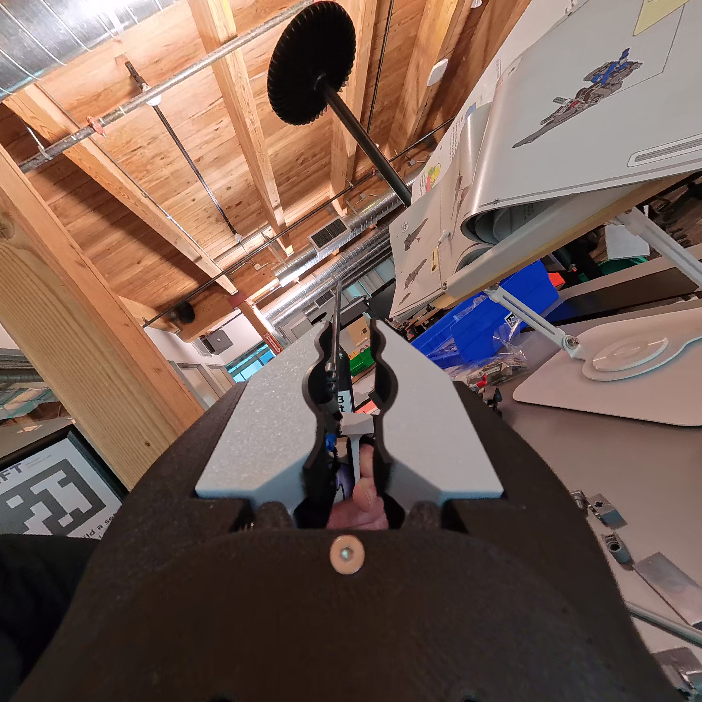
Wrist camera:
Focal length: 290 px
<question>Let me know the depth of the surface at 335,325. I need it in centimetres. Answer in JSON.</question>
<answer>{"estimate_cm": 14.4}</answer>
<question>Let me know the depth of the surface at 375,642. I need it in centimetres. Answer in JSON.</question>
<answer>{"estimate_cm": 4.1}</answer>
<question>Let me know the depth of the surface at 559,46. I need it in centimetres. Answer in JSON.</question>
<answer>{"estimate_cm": 25.2}</answer>
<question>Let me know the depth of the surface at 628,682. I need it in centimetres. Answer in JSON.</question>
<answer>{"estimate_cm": 3.9}</answer>
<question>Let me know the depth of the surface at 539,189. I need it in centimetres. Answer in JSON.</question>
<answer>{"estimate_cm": 21.2}</answer>
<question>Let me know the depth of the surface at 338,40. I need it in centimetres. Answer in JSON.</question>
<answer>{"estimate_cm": 108.0}</answer>
